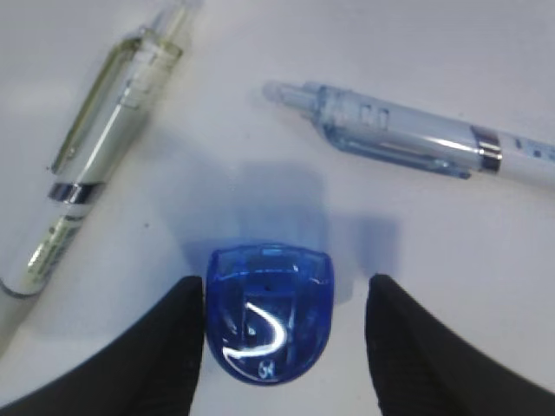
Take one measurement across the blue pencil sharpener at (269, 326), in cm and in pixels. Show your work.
Real span ~ 4.1 cm
Edge pixels: (269, 243), (269, 385)
Apparent span = 385 - 243 = 142 px
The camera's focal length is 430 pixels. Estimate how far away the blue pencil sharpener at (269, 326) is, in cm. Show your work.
Depth = focal length * real span / apparent span = 430 * 4.1 / 142 = 12.4 cm
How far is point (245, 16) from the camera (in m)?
0.11
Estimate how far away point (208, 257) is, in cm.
13.2
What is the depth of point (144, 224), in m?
0.13
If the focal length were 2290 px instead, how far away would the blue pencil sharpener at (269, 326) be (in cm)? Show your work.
Depth = focal length * real span / apparent span = 2290 * 4.1 / 142 = 66.1 cm
